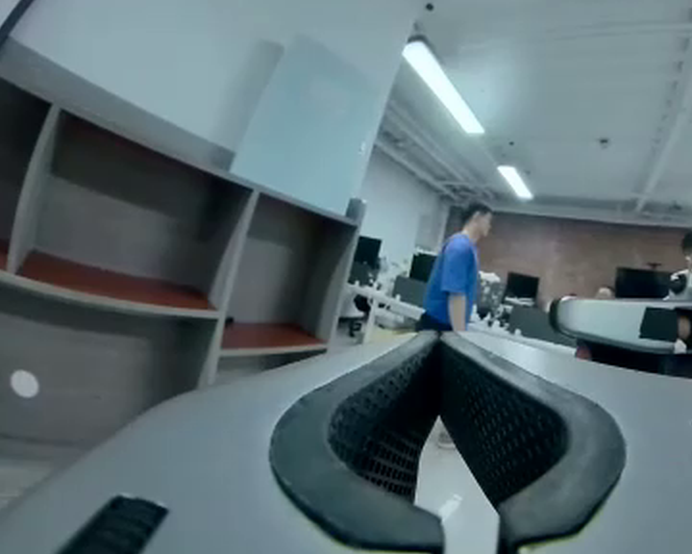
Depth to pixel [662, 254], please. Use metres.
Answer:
2.87 meters
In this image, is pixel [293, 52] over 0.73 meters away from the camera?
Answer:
no
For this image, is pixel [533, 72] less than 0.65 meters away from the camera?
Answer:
no
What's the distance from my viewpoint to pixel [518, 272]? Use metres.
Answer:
4.36 meters
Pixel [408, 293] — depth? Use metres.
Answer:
2.82 meters
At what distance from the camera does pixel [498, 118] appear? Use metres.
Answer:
2.40 meters
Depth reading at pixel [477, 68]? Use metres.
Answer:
1.79 meters
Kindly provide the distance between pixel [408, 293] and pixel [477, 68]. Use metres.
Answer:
2.18 meters
